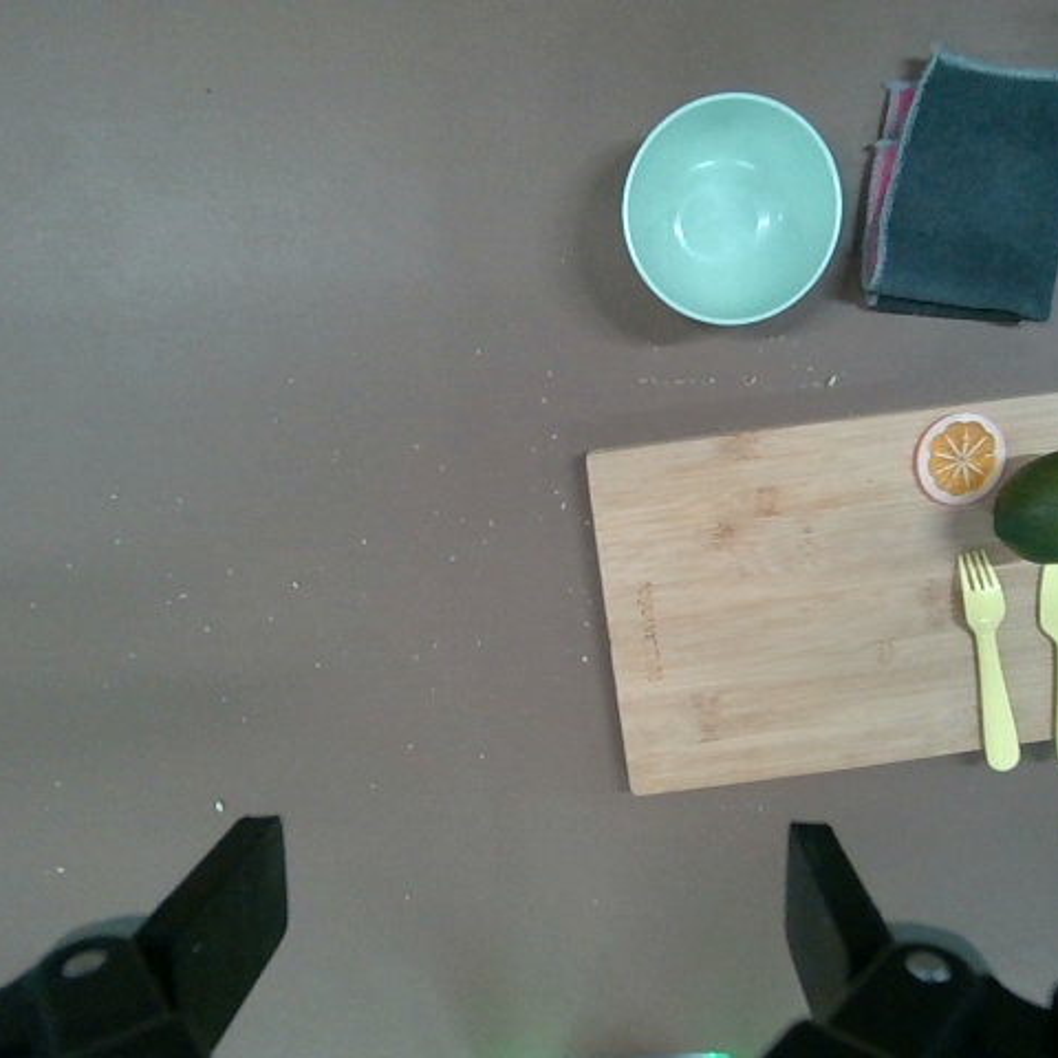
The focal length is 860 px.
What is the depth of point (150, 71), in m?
0.489
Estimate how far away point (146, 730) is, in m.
0.580
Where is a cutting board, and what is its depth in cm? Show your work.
Position in the image: (794, 640)
Endpoints: (844, 419), (888, 762)
Size in the image = √((888 − 844)² + (762 − 419)²) = 346 px
Actual size ≈ 23.7 cm
Distance = focal length × actual size ÷ size in the image = 860 × 23.7 ÷ 346 = 58.9 cm
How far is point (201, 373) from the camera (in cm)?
52.8
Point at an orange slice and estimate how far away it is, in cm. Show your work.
Position in the image: (959, 461)
Endpoints: (961, 413), (961, 503)
Size in the image = 503 − 413 = 90 px
Actual size ≈ 5.7 cm
Distance = focal length × actual size ÷ size in the image = 860 × 5.7 ÷ 90 = 54.5 cm
